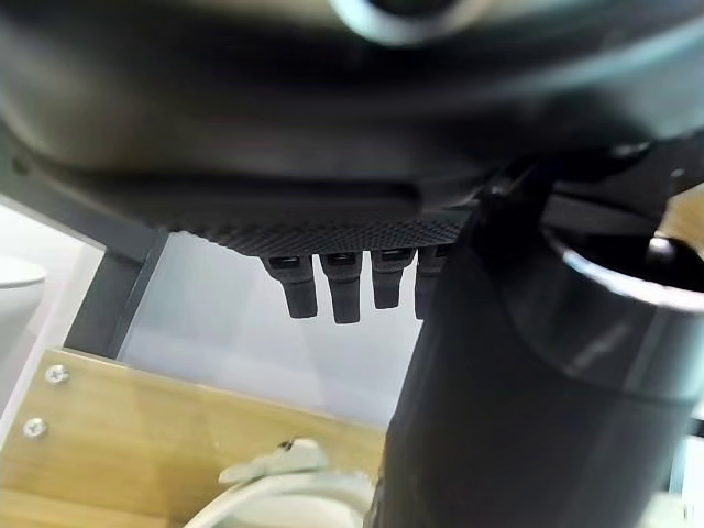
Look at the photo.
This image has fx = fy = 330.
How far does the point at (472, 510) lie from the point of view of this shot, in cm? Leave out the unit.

6.3

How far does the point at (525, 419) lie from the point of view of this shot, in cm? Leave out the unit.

5.5

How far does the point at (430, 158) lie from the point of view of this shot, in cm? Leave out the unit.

5.4

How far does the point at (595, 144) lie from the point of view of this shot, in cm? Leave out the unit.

5.2

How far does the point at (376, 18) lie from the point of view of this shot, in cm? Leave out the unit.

4.0

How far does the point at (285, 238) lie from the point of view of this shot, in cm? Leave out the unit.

8.0

